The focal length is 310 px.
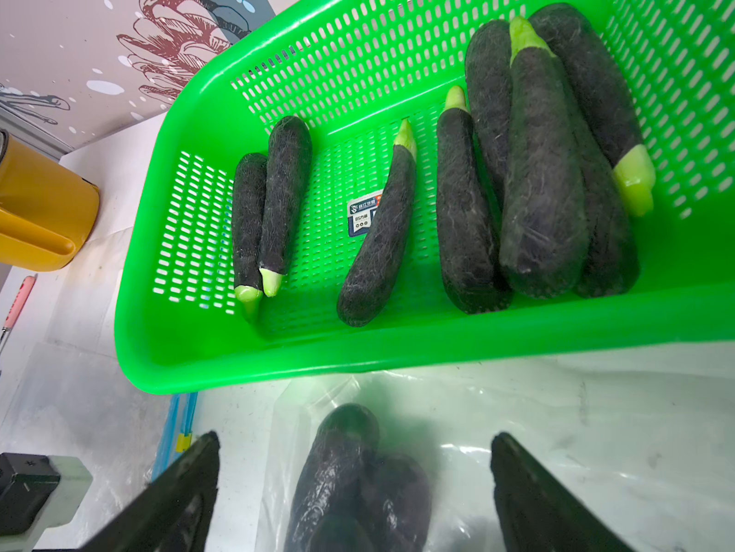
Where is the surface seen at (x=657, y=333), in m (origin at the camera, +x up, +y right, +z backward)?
(-0.017, 0.091, -0.101)

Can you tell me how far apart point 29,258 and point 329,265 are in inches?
19.10

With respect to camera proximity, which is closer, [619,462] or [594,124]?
[619,462]

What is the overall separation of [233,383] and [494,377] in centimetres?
15.5

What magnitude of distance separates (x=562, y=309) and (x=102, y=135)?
0.867 m

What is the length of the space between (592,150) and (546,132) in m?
0.035

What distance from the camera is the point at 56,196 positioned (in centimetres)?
42.3

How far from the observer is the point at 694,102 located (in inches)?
6.05

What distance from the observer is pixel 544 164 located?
0.161 metres

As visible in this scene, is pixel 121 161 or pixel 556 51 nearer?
pixel 556 51

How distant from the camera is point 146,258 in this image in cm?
22.8

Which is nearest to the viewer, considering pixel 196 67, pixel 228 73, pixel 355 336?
pixel 355 336

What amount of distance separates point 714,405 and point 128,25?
0.703 meters

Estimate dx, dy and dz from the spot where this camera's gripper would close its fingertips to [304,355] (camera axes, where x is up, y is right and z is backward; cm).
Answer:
(1.5, -2.6, -4.8)

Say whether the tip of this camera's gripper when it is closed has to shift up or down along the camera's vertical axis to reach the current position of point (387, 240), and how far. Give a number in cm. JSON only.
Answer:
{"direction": "up", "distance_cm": 7.3}

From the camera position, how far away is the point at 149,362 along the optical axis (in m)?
0.190

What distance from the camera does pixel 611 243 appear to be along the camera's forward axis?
0.523 ft

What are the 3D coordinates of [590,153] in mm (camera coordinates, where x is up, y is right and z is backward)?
(64, 125, -179)

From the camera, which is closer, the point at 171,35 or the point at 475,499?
the point at 475,499

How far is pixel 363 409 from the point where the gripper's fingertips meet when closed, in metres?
0.110

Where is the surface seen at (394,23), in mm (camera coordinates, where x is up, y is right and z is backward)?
(182, 20, -239)

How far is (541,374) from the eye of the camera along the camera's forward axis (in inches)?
7.47

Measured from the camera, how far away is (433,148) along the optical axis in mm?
263

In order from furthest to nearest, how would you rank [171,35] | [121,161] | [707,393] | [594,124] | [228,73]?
1. [121,161]
2. [171,35]
3. [228,73]
4. [594,124]
5. [707,393]

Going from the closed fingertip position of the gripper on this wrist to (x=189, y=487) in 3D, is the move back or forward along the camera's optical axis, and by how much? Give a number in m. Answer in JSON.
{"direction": "back", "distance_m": 0.018}

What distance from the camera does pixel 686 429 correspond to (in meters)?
0.160

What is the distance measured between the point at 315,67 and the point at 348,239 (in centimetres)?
14.2
